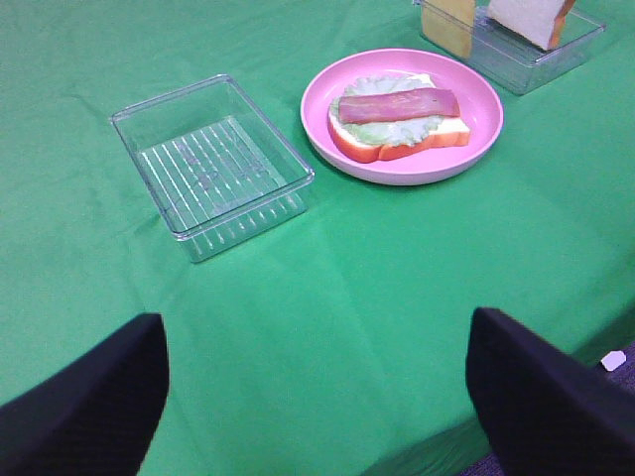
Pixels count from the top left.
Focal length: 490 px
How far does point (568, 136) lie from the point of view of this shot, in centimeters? 52.7
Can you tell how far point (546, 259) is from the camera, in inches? 16.8
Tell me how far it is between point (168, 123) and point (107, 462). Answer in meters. 0.482
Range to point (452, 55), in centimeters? 62.6
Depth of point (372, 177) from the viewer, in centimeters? 47.3
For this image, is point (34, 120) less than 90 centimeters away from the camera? yes
